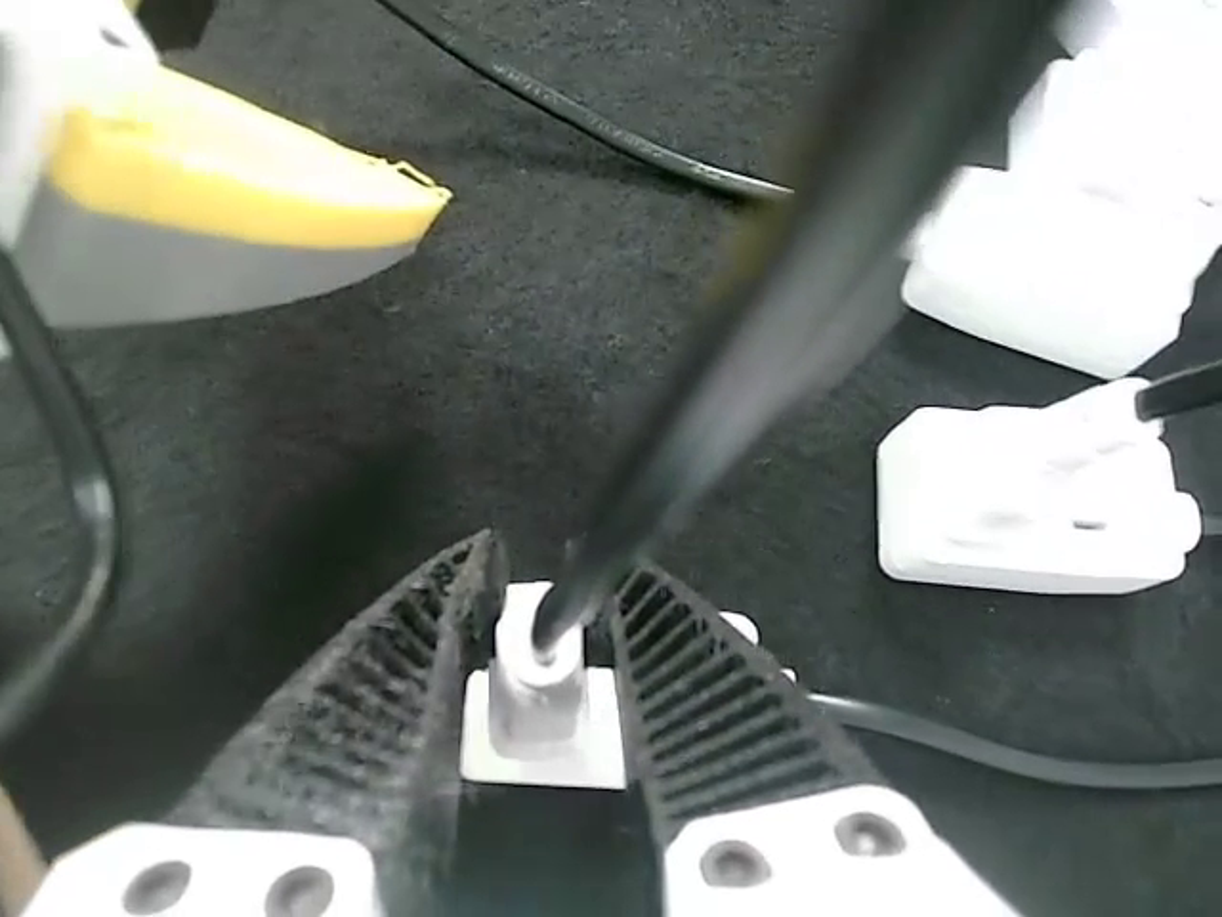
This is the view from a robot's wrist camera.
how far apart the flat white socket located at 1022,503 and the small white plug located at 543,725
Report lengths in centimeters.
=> Around 8.4 cm.
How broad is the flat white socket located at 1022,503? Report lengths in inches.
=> Around 1.4 in.
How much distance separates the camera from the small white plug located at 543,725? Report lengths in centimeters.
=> Around 12.3 cm.
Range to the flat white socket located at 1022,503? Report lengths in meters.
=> Around 0.141 m.
